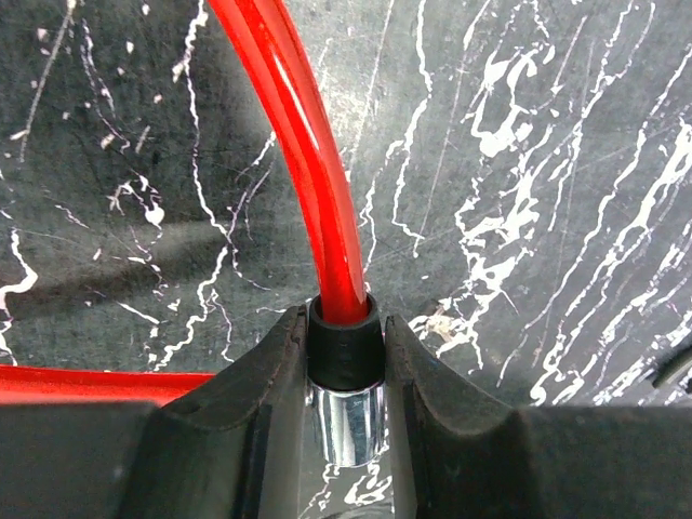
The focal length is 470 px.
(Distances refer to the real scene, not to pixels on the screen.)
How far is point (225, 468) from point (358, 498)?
35.8 cm

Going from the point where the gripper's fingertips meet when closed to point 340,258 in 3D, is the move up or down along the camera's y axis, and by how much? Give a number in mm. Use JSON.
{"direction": "up", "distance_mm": 19}

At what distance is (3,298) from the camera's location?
155 millimetres

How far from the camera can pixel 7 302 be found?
0.156 m

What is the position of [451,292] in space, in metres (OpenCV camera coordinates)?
(0.055, 0.017, 0.244)

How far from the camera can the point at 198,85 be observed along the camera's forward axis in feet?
0.448

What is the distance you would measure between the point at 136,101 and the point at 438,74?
3.88 inches

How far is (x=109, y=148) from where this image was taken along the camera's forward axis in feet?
0.454

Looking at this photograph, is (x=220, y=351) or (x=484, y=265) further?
(x=484, y=265)

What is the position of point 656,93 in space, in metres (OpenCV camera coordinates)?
(0.142, -0.076, 0.210)

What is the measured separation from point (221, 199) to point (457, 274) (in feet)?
0.419

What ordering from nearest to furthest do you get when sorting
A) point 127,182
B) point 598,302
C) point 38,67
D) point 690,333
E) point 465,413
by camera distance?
point 465,413 < point 38,67 < point 127,182 < point 598,302 < point 690,333

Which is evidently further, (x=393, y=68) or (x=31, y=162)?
(x=393, y=68)

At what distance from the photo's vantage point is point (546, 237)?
0.246m

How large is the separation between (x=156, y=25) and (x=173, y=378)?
4.25 inches

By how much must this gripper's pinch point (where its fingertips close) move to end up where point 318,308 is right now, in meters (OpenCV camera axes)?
(-0.008, -0.005, -0.017)

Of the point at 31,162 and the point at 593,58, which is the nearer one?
the point at 31,162

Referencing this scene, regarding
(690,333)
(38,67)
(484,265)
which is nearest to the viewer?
(38,67)

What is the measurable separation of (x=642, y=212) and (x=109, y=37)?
0.277m

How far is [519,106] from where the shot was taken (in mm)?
185

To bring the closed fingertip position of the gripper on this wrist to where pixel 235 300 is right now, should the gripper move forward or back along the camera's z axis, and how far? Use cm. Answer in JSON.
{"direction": "forward", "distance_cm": 4.3}

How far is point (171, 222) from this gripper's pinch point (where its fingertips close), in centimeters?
6.9

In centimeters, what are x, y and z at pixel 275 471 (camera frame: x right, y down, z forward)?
(-1.1, 3.5, 7.6)

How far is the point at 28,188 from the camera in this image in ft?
0.448

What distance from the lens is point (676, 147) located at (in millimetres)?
241

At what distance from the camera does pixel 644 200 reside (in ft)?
0.854

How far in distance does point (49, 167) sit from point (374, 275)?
13.1cm
